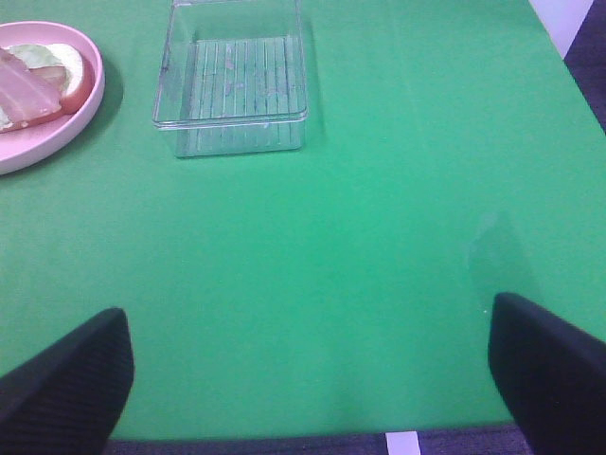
(1) am i right that the spot at (225, 246) is further from camera than the spot at (497, 141)
Solution: Nope.
(2) does the spot at (405, 255) exceed 180 millimeters in distance from the camera
Solution: Yep.
(3) How far apart, point to point, are the spot at (595, 275) and the spot at (405, 255)? A rough figure will do. Tell me briefly.
Solution: Looks like 141 millimeters.
(4) Of the spot at (501, 110) and the spot at (595, 275), is the latter farther from the camera?
Solution: Nope.
(5) what's the real distance the spot at (501, 110) to the spot at (165, 156)
A rough figure will do. Tell me briefly.
Solution: ~323 millimeters
